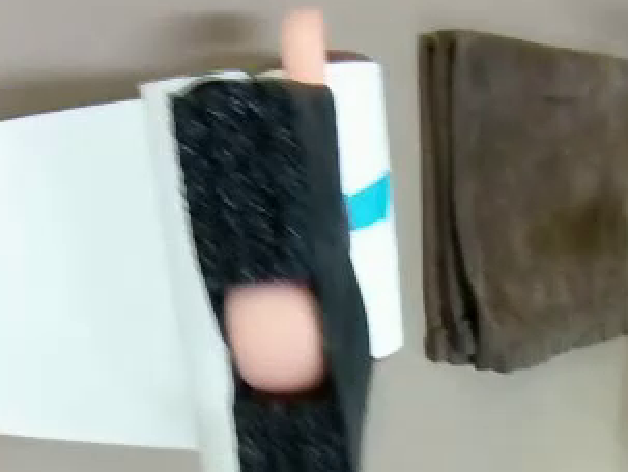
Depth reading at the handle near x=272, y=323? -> 11.8 cm
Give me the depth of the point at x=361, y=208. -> 24.3 cm
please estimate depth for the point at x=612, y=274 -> 41.3 cm
